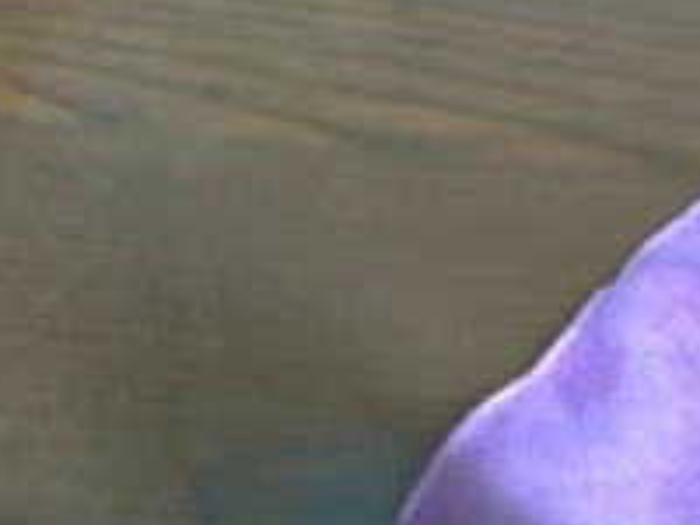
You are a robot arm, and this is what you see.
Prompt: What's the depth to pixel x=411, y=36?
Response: 35.5 centimeters

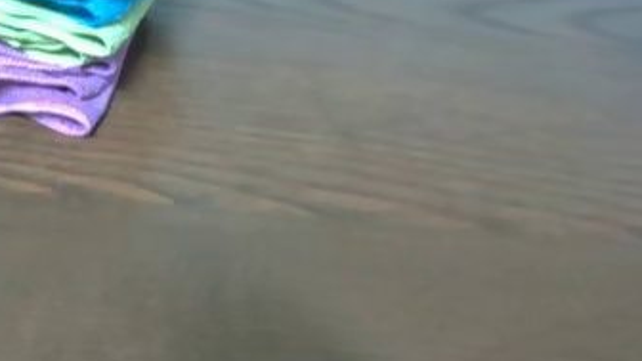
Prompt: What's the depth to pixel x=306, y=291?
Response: 28.4 centimeters

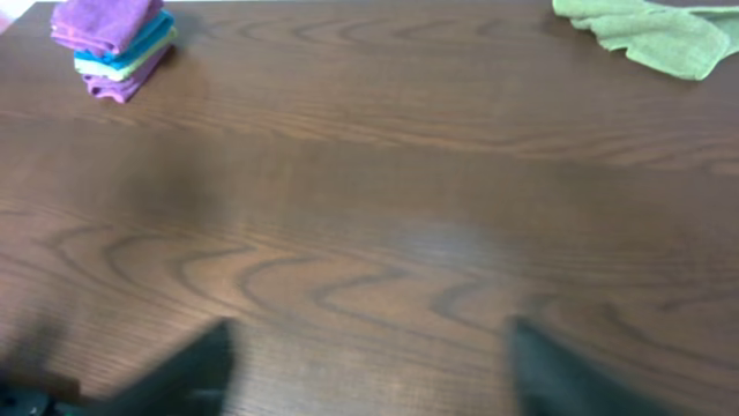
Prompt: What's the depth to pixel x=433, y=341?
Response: 38.8 centimeters

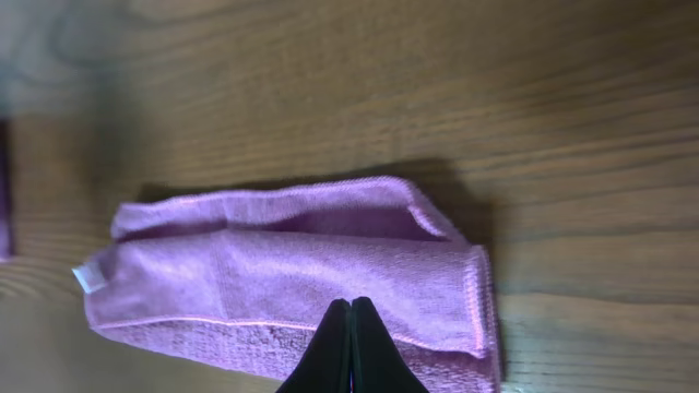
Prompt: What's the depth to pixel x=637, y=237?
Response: 14.7 centimeters

